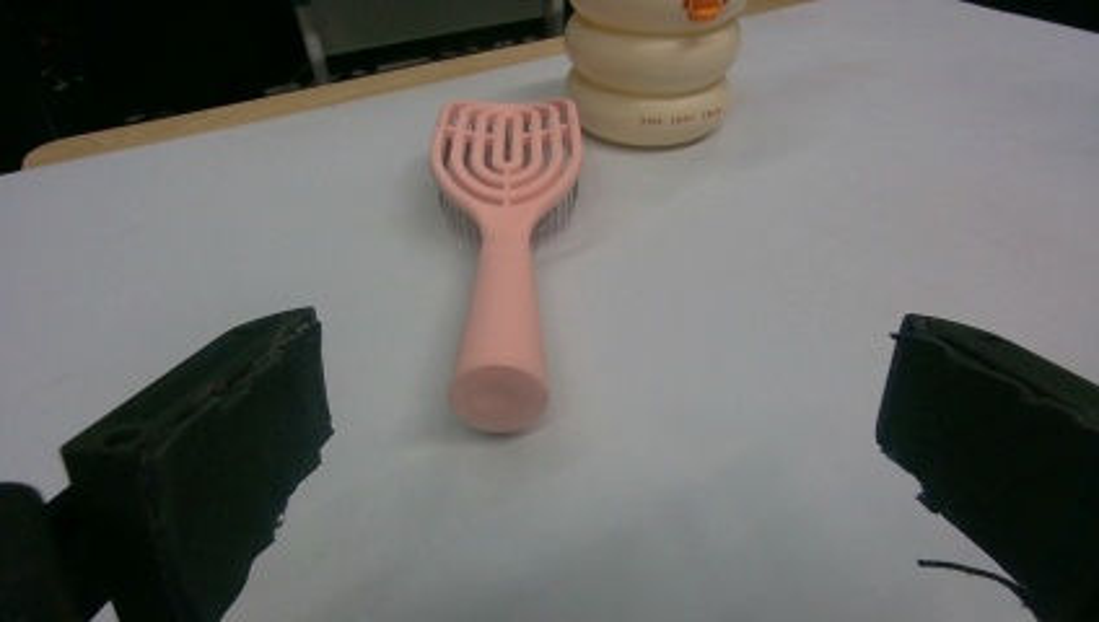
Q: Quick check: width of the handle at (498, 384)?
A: About 24 millimeters.
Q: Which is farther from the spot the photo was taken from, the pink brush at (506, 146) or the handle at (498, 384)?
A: The pink brush.
